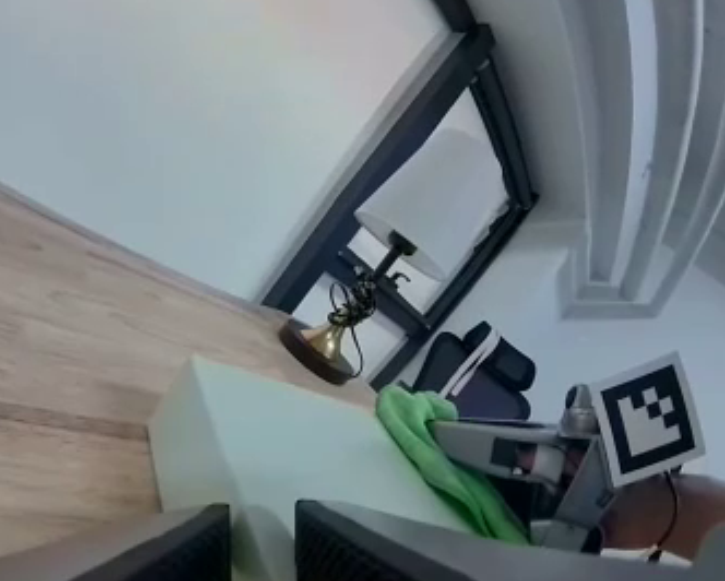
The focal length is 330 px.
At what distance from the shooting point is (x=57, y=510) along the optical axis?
0.236ft

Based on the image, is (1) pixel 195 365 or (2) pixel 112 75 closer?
(1) pixel 195 365

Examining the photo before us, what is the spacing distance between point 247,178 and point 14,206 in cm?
61.7

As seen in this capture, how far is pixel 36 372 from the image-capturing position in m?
0.113

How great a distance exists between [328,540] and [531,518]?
201 mm

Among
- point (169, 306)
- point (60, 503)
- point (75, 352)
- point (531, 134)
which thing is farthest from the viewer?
point (531, 134)

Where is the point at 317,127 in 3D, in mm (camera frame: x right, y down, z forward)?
(-102, -441, 868)

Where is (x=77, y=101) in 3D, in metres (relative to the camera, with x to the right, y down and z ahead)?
(-0.522, -0.412, 0.466)

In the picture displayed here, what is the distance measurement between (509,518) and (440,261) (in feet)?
0.985

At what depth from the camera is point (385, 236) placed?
48.8cm

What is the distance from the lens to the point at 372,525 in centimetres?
8.7

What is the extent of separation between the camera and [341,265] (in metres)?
1.067

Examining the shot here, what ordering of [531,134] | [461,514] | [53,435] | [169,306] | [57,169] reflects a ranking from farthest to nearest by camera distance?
[531,134] > [57,169] > [169,306] > [461,514] > [53,435]

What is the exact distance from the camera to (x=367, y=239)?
1.162m

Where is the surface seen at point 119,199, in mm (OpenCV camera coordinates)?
(-527, -230, 609)

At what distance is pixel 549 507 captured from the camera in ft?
0.669

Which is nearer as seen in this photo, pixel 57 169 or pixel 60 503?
pixel 60 503

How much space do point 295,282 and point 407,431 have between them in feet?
2.526

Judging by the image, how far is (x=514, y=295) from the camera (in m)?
1.559

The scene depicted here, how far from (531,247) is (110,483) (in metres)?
1.780

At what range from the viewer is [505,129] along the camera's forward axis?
4.070ft

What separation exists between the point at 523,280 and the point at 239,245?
1284mm

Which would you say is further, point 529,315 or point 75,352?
point 529,315
